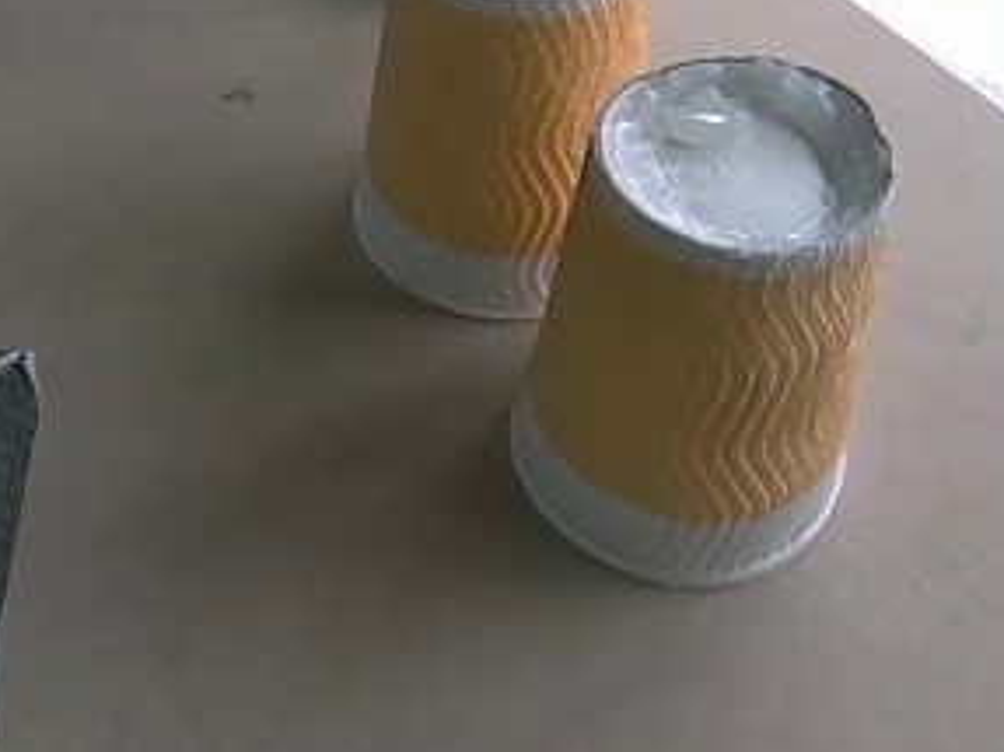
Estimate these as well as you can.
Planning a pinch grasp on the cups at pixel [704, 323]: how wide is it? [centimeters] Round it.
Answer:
That'd be about 6 centimeters.
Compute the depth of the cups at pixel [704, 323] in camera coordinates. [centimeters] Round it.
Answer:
Looks like 24 centimeters.
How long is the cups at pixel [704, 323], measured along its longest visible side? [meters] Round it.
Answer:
Roughly 0.10 meters.
